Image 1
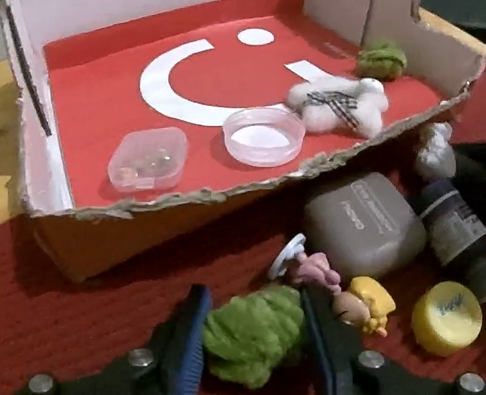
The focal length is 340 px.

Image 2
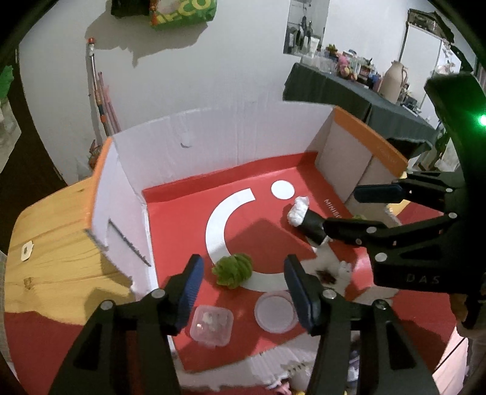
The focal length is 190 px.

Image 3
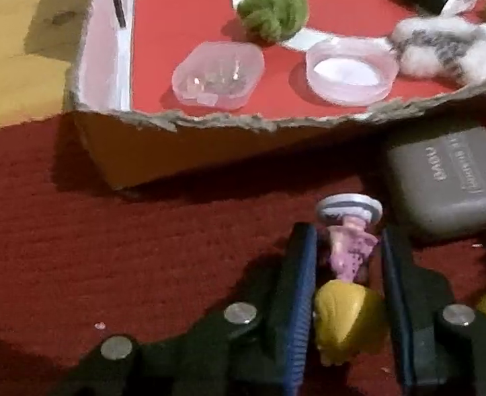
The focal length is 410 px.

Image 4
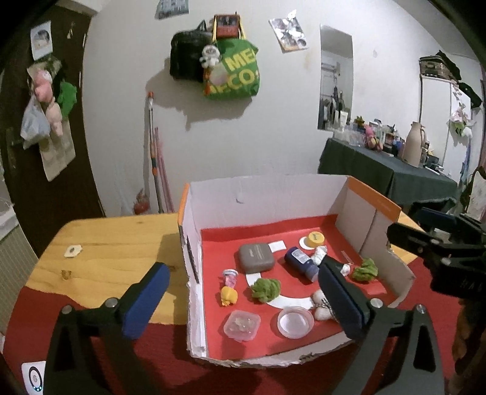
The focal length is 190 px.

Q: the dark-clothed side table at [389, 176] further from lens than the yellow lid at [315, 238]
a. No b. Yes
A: b
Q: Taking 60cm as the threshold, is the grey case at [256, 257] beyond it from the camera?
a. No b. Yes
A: a
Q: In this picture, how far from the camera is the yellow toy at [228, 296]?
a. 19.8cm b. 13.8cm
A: a
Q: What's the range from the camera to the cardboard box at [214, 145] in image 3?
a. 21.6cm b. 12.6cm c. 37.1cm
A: b
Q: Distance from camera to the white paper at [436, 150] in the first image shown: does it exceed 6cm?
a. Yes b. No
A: a
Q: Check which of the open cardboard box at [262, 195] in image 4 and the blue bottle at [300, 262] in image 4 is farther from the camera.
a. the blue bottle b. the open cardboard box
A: b
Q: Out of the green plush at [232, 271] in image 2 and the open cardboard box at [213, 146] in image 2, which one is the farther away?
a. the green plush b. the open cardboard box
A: b
